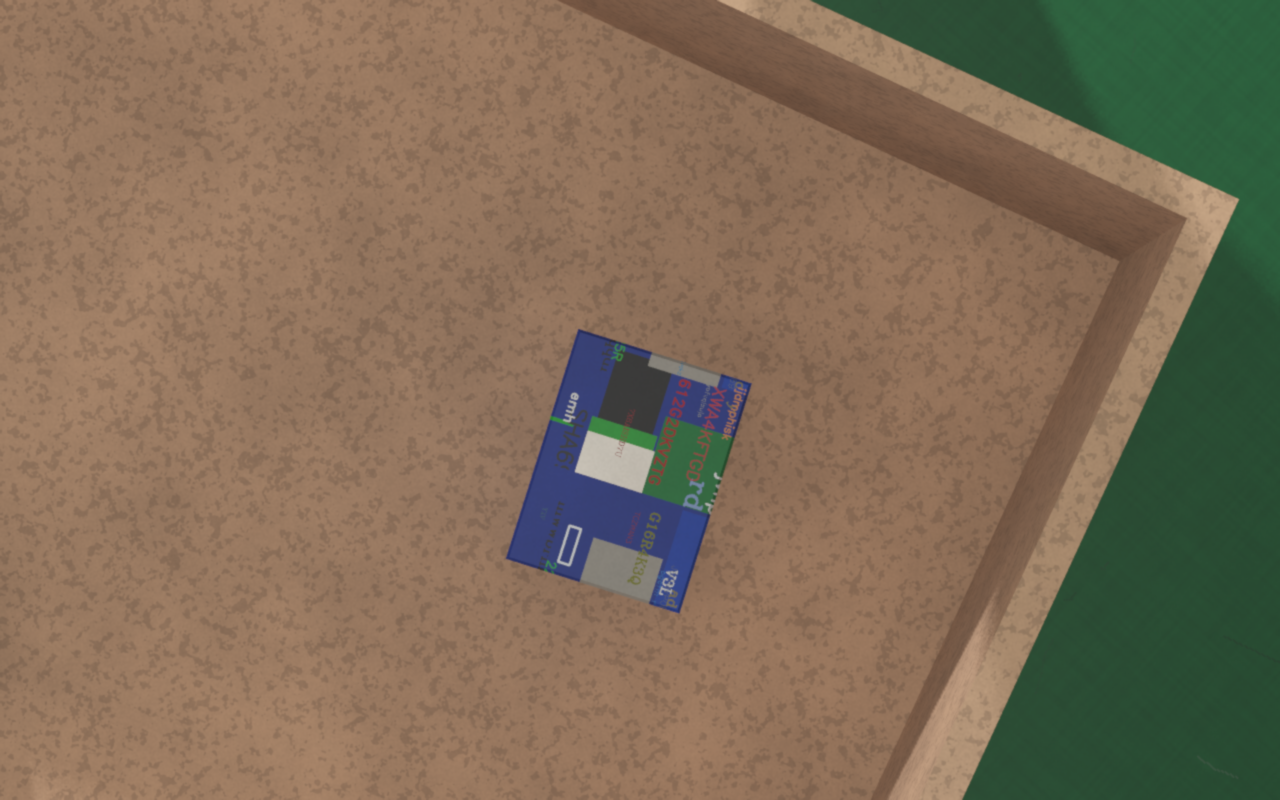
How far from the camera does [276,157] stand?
1.36m

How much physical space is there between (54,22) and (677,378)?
0.21 metres

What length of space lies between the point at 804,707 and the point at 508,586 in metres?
0.09

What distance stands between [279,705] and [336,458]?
0.07 m

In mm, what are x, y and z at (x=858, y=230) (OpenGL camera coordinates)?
(62, 48, -1358)

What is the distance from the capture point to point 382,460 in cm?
135.6

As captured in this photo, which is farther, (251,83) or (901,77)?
(251,83)

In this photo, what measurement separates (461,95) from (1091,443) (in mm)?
255

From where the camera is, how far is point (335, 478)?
1.36 m

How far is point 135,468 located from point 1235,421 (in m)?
0.31

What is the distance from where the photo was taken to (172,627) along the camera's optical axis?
4.443ft

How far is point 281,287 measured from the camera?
1.36 m

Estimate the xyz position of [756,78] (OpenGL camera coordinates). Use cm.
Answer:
(3.2, 8.9, -132.4)

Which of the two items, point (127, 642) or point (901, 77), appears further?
point (127, 642)

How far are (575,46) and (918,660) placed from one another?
19.9cm

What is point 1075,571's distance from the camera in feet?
4.46

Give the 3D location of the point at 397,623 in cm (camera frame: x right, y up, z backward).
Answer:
(-6.8, -6.3, -135.4)

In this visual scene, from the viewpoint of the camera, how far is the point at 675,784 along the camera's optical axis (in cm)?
135.3

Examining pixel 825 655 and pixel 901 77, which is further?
pixel 825 655

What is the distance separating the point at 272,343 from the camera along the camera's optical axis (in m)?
1.36

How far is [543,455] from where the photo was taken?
1.30 meters
